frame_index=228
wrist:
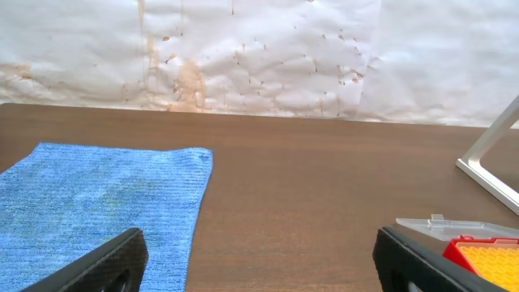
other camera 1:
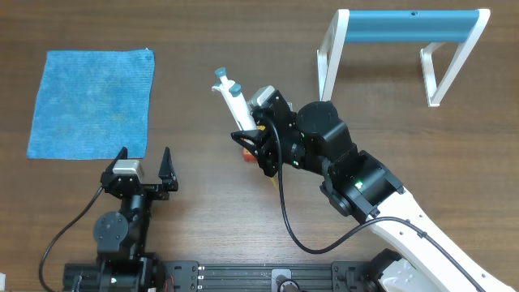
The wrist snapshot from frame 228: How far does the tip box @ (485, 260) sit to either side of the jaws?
right by 199mm
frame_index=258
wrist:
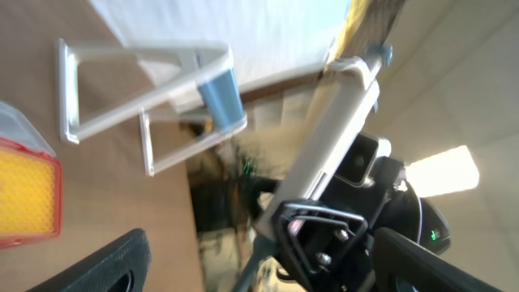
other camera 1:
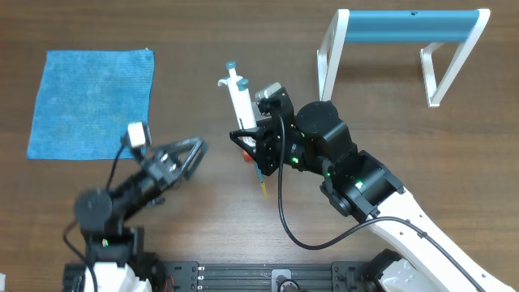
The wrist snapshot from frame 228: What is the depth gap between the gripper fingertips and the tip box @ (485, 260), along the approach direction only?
105mm
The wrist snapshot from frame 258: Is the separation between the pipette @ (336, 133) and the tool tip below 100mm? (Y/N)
N
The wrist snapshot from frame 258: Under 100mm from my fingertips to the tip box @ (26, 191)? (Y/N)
N
